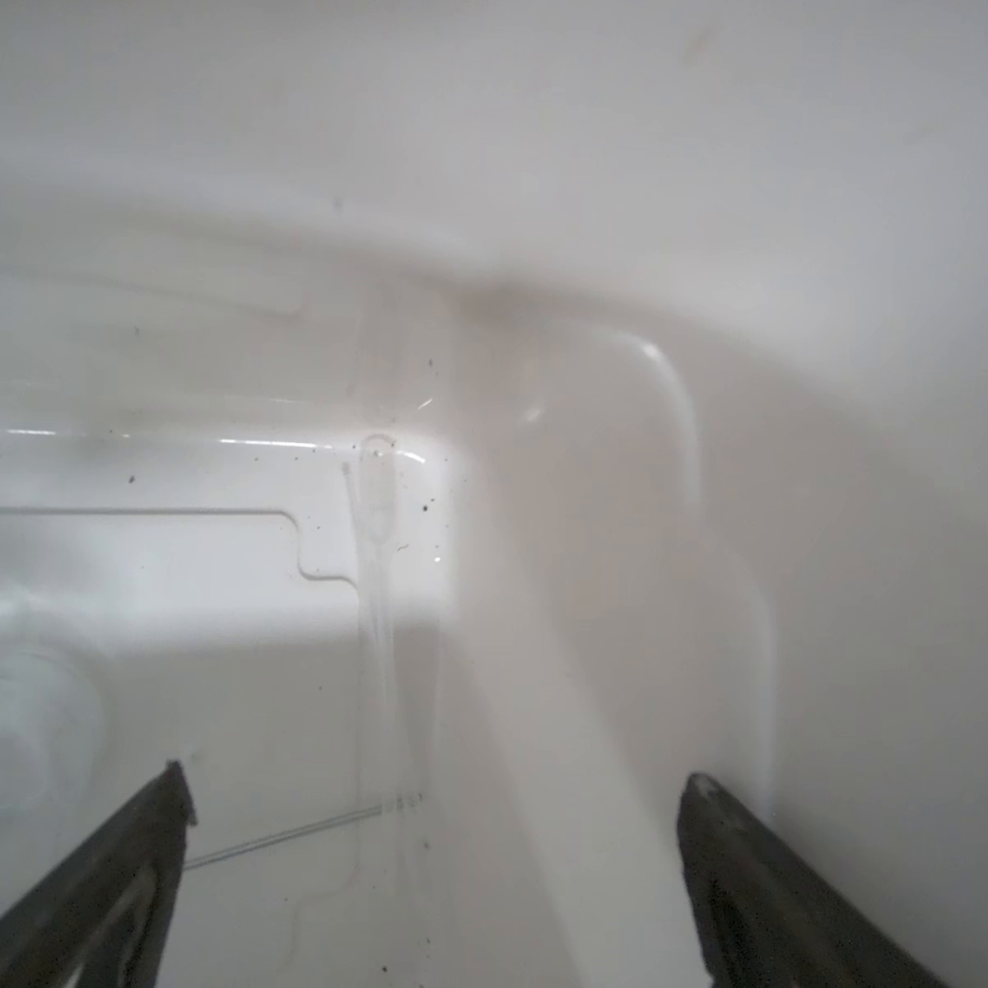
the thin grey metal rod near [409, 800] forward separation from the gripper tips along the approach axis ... 61 mm.
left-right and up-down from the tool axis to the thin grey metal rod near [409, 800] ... Left 6 mm, down 81 mm.
